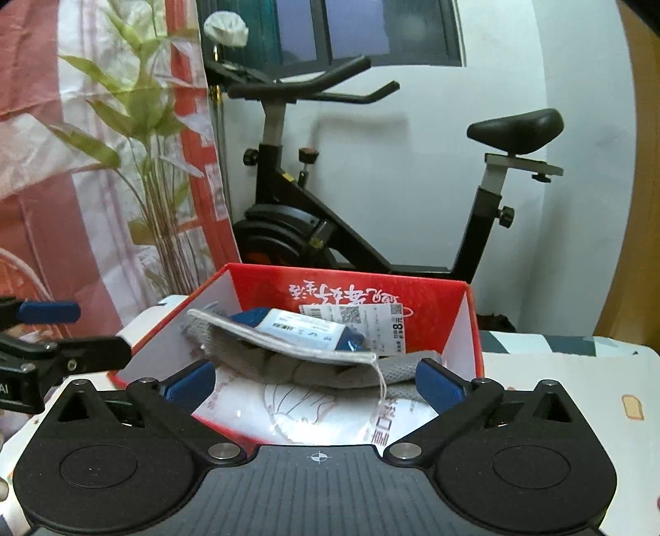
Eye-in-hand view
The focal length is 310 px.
(1) Where in the image do you see the black exercise bike, and how far from the camera (in centimeters)?
Solution: (313,231), 83.7 cm
(2) Do you see a blue-and-white packet anywhere?
Solution: Yep.
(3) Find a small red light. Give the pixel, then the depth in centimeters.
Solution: I can't spot any small red light.
